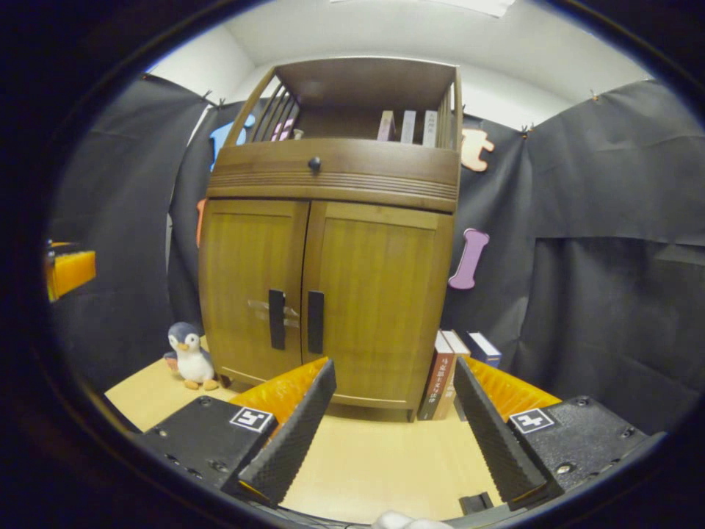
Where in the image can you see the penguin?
(190,357)

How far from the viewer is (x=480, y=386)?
0.093 metres

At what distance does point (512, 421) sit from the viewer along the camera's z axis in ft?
0.176

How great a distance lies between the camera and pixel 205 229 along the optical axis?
47.8 centimetres

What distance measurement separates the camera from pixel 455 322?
1.019 m

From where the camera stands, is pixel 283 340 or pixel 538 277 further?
pixel 538 277

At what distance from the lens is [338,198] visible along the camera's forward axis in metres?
0.432

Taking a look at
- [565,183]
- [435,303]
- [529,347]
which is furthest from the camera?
[529,347]

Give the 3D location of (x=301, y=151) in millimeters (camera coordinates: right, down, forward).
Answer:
(-118, -266, 437)

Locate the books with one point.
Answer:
(449, 375)

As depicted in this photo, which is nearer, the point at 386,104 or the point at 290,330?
the point at 290,330

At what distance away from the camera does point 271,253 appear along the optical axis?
46.5cm

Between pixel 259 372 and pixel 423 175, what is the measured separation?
64.1 cm

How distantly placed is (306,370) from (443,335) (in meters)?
0.544

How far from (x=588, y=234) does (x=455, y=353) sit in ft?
2.364

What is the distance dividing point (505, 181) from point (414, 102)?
66.3cm

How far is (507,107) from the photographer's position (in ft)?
2.920

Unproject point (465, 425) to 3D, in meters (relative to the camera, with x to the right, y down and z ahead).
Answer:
(0.289, 0.517, 0.451)

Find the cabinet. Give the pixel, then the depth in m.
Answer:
(332, 242), 0.444 m

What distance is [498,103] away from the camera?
0.898 metres
